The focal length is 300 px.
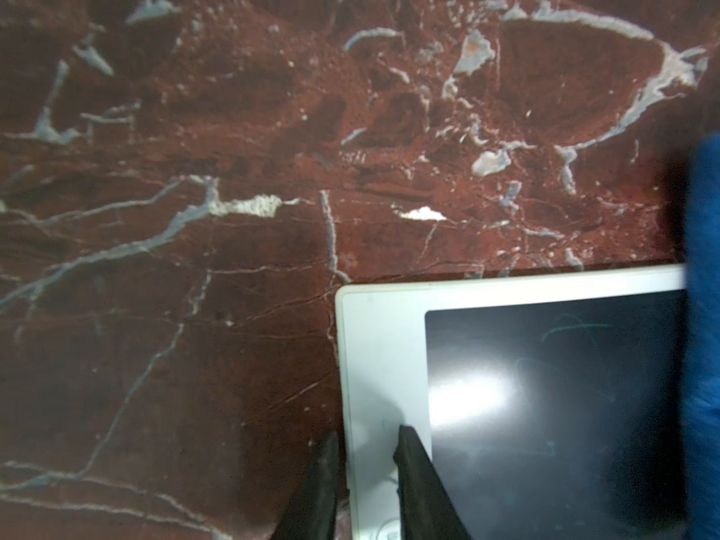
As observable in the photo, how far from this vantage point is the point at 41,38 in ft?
0.27

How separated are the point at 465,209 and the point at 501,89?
0.04m

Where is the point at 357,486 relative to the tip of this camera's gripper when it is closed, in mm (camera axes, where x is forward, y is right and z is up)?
(1, -3, -15)

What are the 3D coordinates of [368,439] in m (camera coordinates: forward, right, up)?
(0.096, 0.003, -0.050)

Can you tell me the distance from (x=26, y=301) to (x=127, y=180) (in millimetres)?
42

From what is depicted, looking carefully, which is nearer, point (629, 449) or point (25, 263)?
point (25, 263)

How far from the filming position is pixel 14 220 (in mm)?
85

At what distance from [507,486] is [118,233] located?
14.4 cm

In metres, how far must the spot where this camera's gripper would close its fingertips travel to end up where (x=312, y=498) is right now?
0.03

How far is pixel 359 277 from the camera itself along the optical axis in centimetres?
9.6

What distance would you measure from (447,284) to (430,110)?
2.02 inches

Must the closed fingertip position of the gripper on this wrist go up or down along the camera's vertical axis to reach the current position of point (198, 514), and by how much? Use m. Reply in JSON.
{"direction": "down", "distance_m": 0.022}

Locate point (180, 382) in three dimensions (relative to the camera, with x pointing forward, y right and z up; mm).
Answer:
(93, -54, -32)

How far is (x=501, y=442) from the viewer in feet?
0.33

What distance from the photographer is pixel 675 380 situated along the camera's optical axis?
0.349ft

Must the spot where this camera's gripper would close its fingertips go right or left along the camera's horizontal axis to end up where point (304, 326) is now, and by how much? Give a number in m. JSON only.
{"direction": "left", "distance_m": 0.019}

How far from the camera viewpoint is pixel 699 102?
4.05 inches

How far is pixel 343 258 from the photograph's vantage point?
9.5 centimetres

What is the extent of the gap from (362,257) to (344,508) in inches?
3.06

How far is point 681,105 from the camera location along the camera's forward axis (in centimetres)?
10.2

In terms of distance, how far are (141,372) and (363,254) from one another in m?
0.07

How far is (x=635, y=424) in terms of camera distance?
0.348 feet

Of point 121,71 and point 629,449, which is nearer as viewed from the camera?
point 121,71

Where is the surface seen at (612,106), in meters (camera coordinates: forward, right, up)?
(0.100, 0.085, 0.052)
